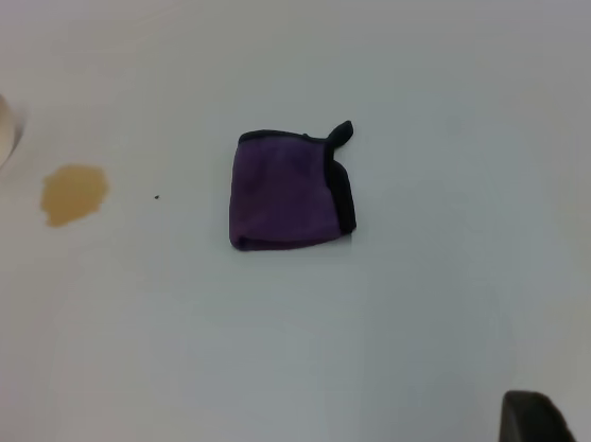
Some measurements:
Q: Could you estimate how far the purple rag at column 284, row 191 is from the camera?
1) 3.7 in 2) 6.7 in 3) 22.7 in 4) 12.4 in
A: 3
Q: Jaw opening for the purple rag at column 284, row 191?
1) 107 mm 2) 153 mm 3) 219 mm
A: 1
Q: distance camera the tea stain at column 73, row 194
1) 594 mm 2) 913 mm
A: 1
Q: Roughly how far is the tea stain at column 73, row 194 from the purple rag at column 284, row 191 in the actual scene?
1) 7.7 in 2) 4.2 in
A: 1
